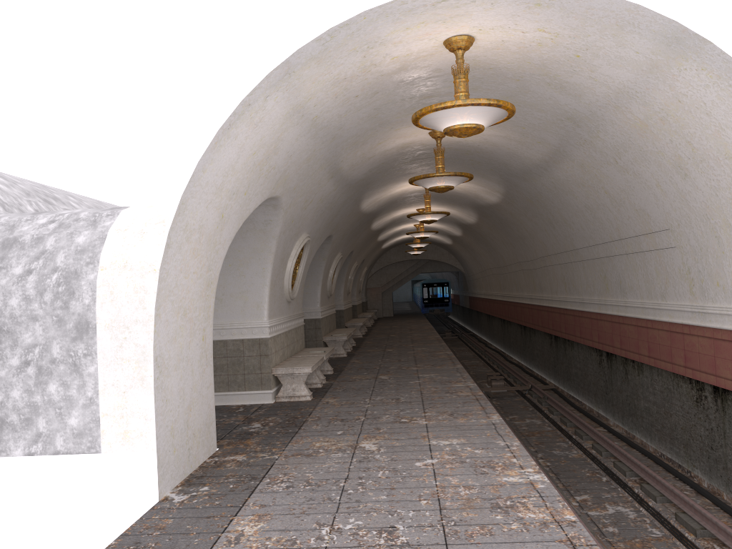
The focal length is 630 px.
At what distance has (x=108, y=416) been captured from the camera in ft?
22.4

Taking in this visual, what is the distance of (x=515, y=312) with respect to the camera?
2038 cm

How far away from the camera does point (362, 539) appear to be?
411cm

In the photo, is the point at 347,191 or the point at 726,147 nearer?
the point at 726,147

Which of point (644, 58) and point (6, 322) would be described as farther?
point (6, 322)

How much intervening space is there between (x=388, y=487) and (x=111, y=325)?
359cm

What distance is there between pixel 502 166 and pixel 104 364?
7.75 m

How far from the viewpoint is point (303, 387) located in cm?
955

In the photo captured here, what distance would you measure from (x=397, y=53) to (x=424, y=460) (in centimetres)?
394

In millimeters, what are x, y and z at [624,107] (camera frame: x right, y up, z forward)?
(2766, 1787, 6786)

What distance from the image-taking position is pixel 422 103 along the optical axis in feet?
26.9

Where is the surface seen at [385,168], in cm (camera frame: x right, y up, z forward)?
(37, 197, 1178)

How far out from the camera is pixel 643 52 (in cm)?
561

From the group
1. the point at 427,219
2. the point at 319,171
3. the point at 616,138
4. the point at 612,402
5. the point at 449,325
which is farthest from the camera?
the point at 449,325

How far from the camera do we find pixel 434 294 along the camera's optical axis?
44.9m

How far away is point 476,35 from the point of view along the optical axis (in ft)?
20.0

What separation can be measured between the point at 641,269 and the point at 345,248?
31.9 ft

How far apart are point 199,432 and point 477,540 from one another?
319 cm

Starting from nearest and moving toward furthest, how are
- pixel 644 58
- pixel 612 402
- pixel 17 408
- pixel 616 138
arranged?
pixel 644 58
pixel 17 408
pixel 616 138
pixel 612 402

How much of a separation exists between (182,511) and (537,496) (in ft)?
8.81

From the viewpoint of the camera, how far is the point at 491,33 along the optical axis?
19.9 feet

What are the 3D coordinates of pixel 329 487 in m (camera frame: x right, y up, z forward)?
(-0.30, -1.76, 5.22)

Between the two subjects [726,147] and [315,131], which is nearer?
[726,147]
